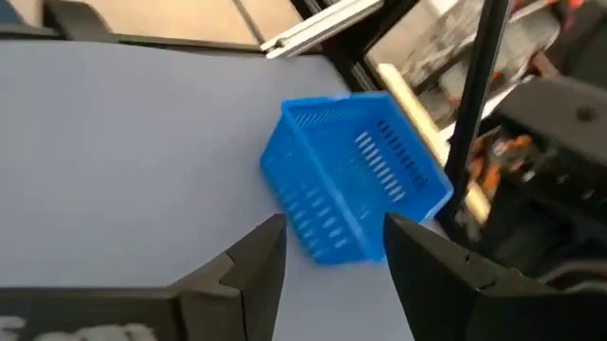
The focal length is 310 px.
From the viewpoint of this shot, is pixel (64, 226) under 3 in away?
No.
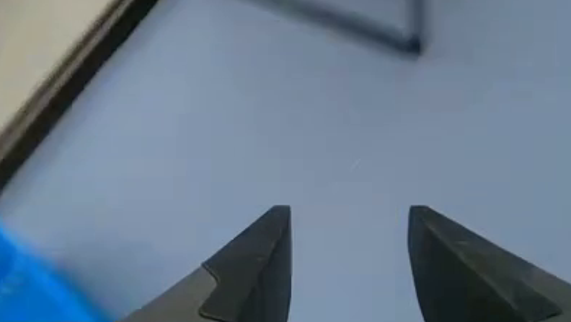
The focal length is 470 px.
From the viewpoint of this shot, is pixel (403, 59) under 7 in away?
No.
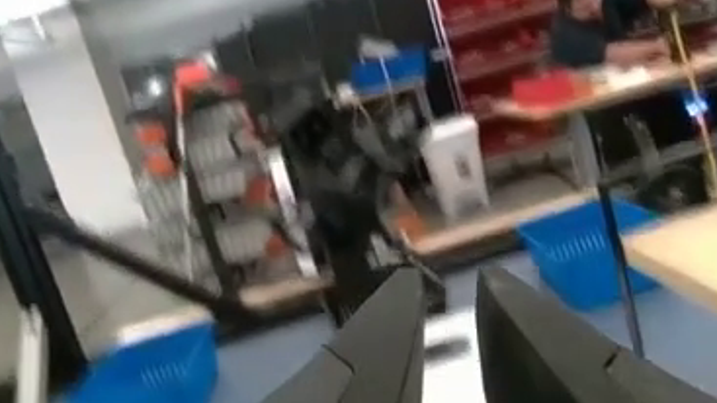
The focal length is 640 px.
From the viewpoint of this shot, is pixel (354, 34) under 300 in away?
Yes.
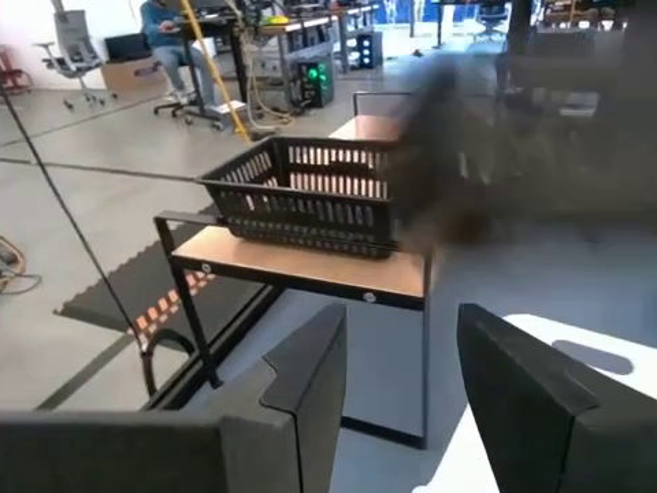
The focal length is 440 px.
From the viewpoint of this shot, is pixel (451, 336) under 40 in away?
Yes.
